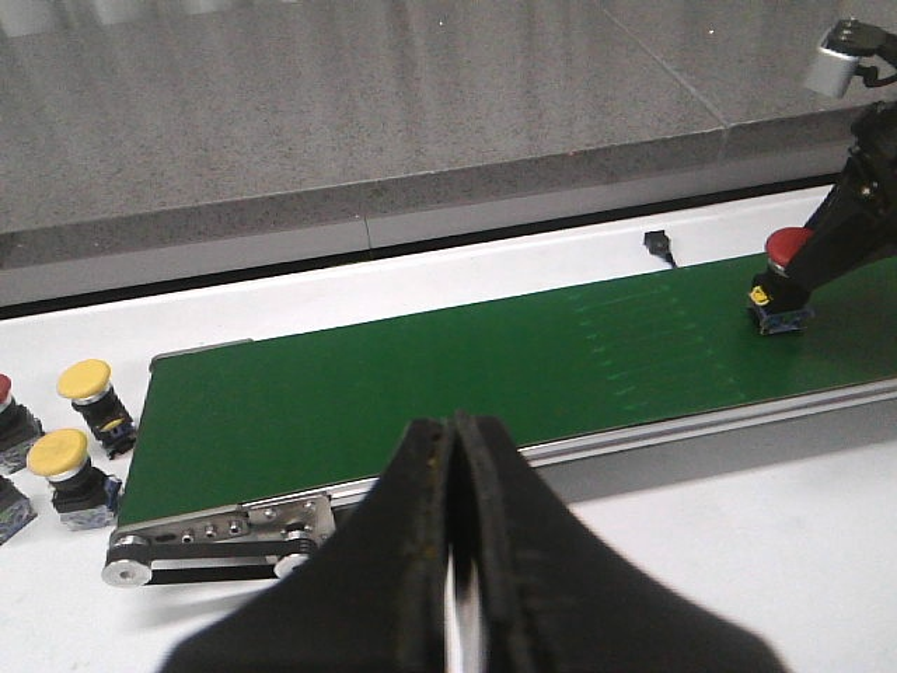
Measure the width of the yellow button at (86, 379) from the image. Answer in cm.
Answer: 3.7 cm
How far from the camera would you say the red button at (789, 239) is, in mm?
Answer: 447 mm
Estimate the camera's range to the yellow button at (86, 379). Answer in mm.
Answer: 513 mm
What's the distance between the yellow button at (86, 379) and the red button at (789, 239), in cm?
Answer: 50.3 cm
